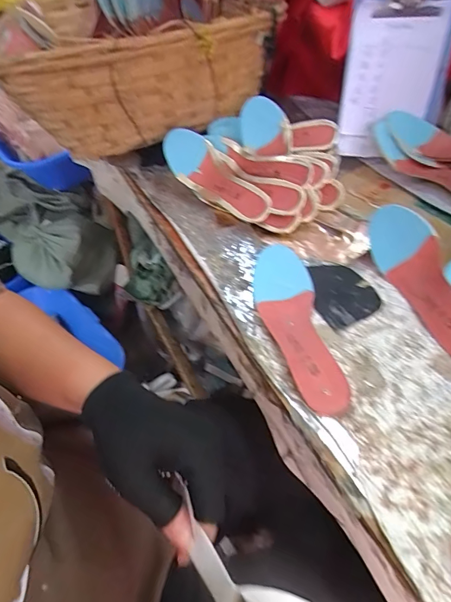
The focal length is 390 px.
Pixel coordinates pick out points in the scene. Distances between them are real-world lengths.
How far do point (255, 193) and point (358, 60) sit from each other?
0.894 ft

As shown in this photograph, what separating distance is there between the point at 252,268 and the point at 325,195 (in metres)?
0.170

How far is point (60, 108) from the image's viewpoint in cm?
56.5

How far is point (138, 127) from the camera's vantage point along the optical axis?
624mm

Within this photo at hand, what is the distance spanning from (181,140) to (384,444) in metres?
0.513

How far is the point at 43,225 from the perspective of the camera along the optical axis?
124.7 cm

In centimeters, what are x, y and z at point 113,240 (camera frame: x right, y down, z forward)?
(-38.1, -20.4, 131.7)

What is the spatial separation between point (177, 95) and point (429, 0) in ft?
1.173

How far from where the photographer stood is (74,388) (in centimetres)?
31.7

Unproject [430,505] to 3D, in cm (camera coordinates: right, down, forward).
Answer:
(16.5, 16.4, 32.4)

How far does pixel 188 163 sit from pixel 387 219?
31.2cm

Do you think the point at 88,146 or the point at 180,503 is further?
the point at 88,146

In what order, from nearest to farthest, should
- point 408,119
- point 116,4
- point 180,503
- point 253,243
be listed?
point 180,503, point 253,243, point 408,119, point 116,4

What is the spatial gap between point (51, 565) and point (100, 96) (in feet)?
1.851

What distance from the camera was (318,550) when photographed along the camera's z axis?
1.321 feet

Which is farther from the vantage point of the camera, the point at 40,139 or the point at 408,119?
the point at 40,139

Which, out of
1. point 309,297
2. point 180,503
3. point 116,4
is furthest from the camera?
point 116,4

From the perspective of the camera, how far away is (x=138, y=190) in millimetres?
658

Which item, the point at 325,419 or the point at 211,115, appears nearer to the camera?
the point at 325,419

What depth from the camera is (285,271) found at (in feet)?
1.641

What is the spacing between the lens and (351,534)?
0.381 m

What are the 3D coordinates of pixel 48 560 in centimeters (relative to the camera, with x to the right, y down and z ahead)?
(-12.9, 18.8, 28.5)

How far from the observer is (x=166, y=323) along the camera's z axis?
1231 millimetres
